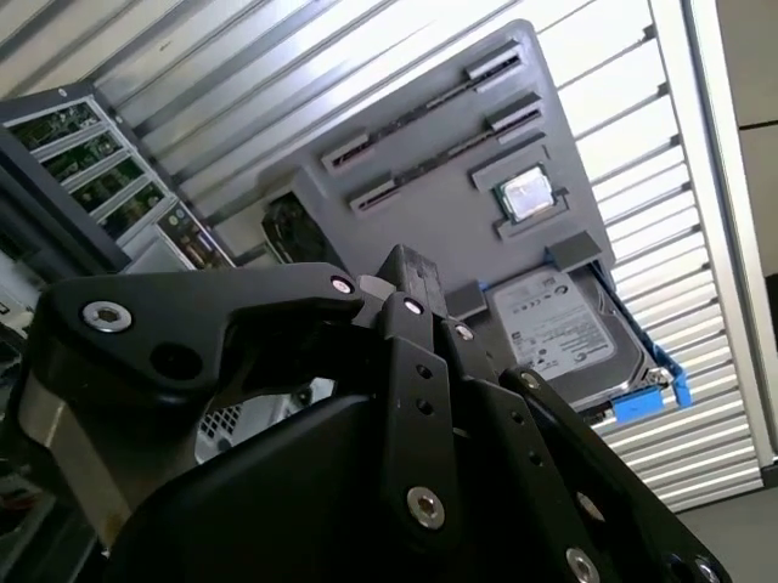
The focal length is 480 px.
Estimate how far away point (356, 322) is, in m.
0.11
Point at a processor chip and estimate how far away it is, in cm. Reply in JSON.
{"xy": [525, 194], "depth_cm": 34.6}
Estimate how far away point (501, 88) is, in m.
0.32
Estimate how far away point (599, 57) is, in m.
0.32
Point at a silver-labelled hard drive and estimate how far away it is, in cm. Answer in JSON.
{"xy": [554, 322], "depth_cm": 33.0}
